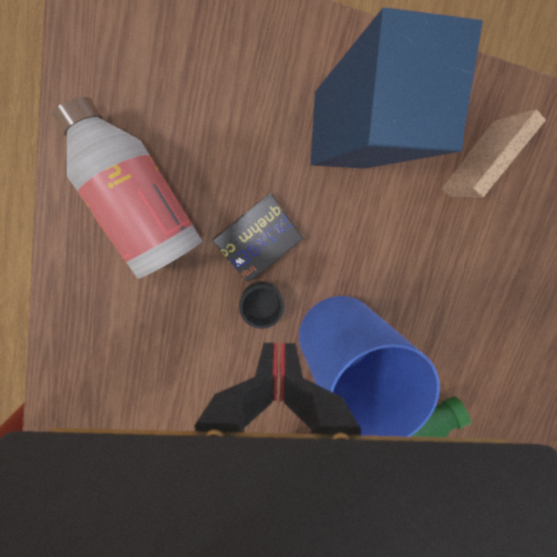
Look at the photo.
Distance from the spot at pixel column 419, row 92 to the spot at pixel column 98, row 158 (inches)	7.9
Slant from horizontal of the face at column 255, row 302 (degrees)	0
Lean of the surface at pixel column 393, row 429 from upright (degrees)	0
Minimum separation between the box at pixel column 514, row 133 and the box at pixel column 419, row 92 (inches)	3.1
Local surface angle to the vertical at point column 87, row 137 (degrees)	55
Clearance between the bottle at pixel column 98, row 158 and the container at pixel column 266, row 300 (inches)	2.4
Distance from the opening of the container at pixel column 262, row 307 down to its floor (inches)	0.7
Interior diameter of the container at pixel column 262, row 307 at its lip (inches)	1.4
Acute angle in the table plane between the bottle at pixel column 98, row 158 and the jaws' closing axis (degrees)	61
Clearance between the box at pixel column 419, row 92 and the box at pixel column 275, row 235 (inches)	1.7
